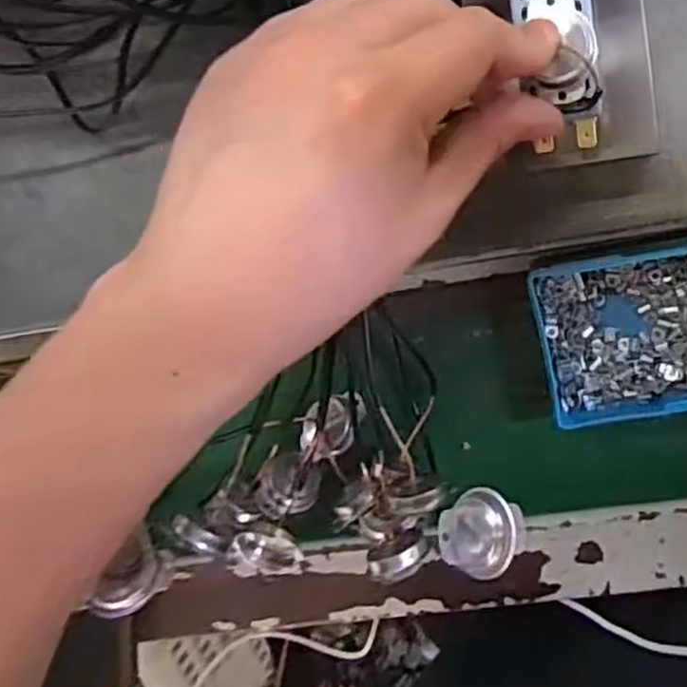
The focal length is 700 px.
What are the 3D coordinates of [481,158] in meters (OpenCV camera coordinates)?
(0.042, -0.056, 0.206)

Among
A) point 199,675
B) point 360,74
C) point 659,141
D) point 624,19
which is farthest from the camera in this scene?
point 199,675

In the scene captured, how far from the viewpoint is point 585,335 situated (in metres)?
0.30

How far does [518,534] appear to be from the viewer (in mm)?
257

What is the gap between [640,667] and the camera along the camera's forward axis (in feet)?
1.08

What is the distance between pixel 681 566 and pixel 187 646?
763 mm

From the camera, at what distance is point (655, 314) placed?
291 millimetres

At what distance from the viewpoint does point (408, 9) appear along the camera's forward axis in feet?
0.60

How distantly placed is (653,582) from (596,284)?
139 mm

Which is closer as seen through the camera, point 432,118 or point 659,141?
point 432,118

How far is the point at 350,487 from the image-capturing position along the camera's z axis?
341 millimetres

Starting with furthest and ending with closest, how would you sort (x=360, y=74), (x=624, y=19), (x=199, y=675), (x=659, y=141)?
(x=199, y=675) → (x=659, y=141) → (x=624, y=19) → (x=360, y=74)

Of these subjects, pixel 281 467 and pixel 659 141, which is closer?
pixel 659 141

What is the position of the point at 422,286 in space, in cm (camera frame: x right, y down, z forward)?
(3.7, -2.7, 32.4)

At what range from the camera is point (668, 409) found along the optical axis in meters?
0.28

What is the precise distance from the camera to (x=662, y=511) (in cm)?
31.4

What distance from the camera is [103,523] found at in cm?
21.7

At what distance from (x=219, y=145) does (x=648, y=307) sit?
19.8 cm

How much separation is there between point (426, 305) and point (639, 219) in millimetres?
106

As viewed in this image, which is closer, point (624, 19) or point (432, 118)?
point (432, 118)

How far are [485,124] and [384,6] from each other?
46 millimetres

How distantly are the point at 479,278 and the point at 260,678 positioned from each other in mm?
827

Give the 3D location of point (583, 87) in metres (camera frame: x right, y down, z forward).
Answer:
(0.080, -0.085, 0.215)
